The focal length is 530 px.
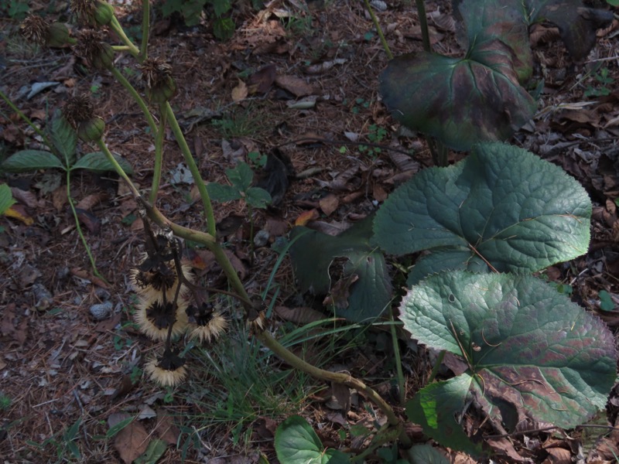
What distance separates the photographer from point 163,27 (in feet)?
10.9

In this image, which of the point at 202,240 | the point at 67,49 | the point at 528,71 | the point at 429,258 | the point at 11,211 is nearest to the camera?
the point at 202,240

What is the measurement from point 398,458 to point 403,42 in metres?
2.33

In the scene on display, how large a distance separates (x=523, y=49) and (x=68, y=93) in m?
2.45

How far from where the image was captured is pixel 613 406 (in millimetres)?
1902

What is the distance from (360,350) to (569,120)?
164cm

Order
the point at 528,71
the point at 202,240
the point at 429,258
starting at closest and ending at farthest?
the point at 202,240
the point at 429,258
the point at 528,71

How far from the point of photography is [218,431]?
198cm

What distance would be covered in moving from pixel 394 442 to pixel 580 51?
5.59 ft

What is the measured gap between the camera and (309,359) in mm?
2117

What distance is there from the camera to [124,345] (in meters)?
2.22

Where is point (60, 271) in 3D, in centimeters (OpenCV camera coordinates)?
(-115, 18, 246)

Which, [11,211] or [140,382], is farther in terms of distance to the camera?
[11,211]

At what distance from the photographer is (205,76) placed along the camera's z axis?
3.12 meters

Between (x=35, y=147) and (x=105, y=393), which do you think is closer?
(x=105, y=393)

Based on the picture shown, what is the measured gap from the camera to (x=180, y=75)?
10.2 ft

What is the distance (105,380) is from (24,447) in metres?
0.35

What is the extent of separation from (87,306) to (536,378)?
186 cm

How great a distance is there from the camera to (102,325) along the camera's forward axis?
230 cm

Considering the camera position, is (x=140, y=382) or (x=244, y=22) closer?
(x=140, y=382)

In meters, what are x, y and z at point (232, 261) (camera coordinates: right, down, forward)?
(-0.35, 0.13, 2.42)

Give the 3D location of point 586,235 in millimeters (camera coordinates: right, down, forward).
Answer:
(874, 11, 1689)

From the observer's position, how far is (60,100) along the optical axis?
10.1ft
